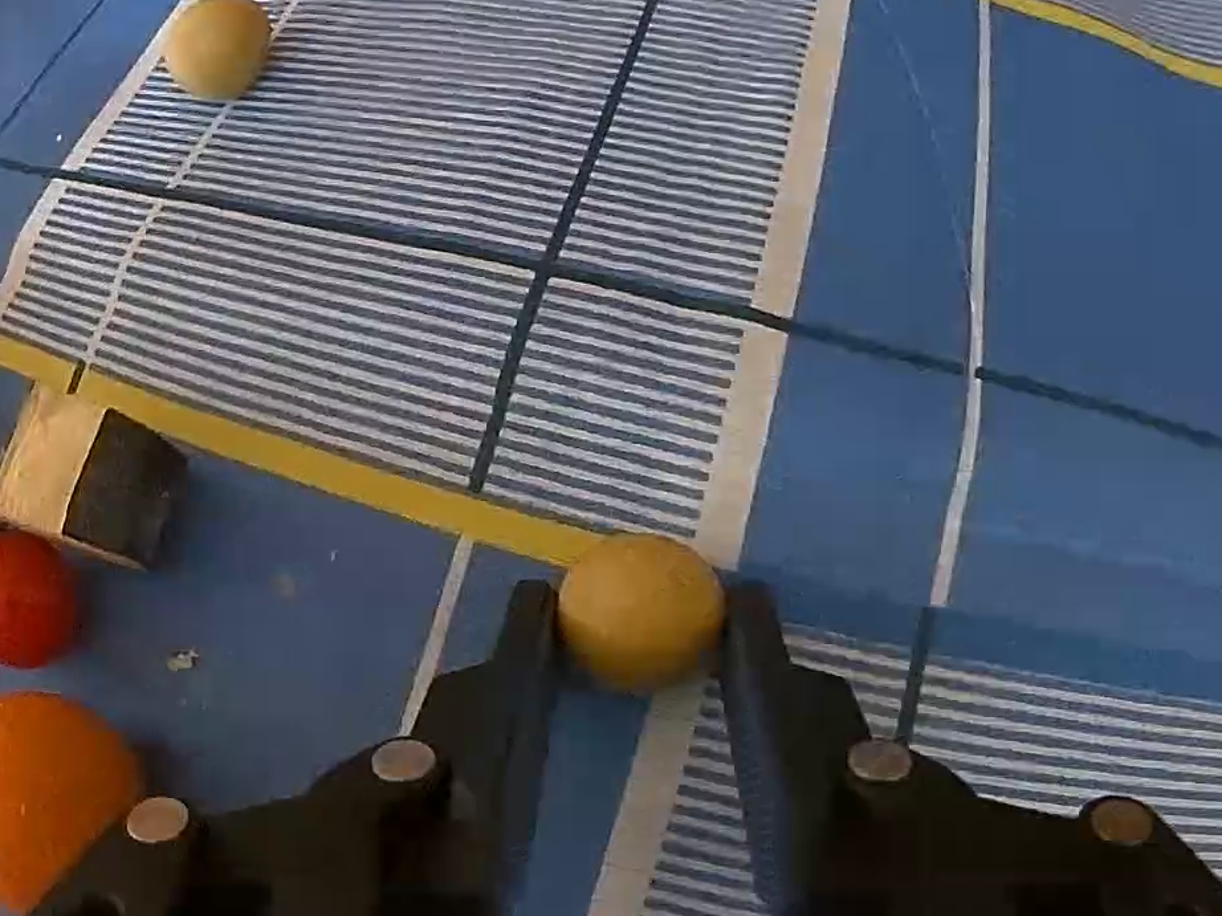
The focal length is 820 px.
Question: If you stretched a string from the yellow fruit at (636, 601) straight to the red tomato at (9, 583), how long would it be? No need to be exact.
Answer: About 4 in.

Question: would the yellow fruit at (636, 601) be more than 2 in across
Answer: No.

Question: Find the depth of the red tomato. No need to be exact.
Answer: About 4 in.

